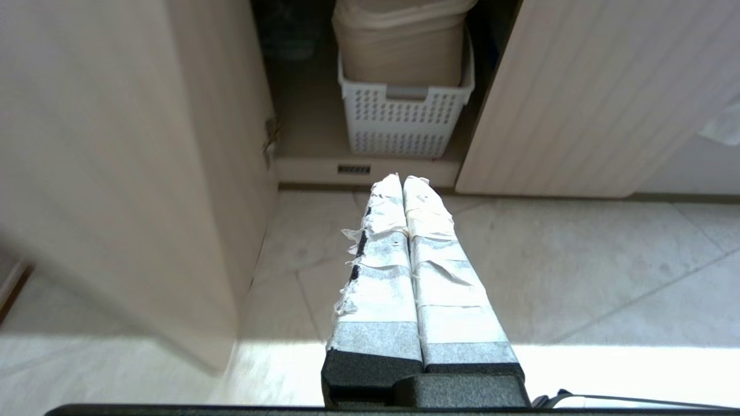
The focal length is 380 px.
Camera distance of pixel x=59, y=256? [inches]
Looks like 12.1 inches.
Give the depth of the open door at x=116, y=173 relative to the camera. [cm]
Depth: 35.9 centimetres.
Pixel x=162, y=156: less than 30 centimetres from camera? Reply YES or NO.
NO
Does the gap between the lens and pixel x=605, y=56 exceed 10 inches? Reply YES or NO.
YES
